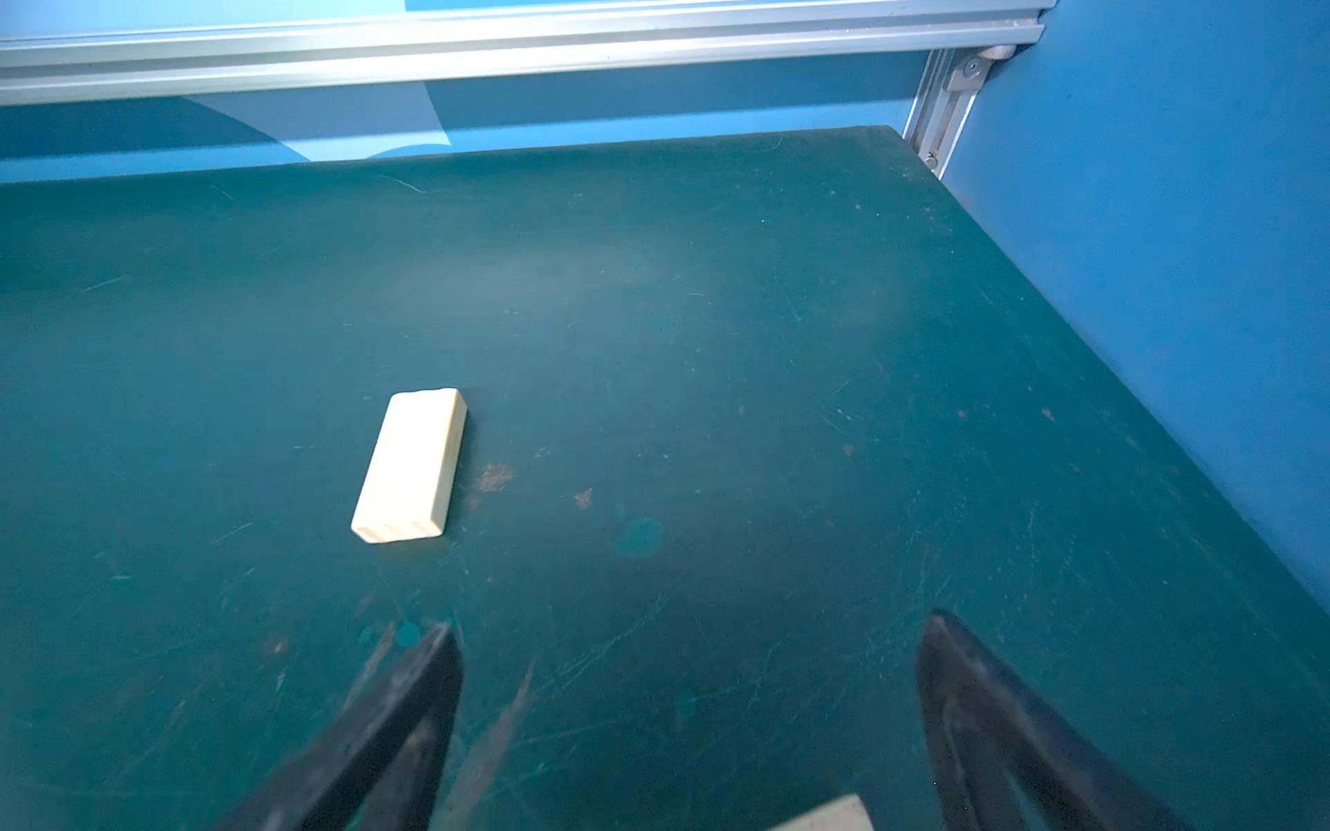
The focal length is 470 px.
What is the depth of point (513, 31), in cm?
31.4
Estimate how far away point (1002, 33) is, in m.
0.325
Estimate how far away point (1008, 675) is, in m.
0.077
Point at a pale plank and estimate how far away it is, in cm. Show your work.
Pixel: (411, 468)
Endpoints: (395, 541), (424, 390)
Size in pixels = √((424 − 395)² + (541 − 390)²) = 154 px
Actual size ≈ 6.0 cm
Distance = focal length × actual size ÷ size in pixels = 470 × 6.0 ÷ 154 = 18.3 cm
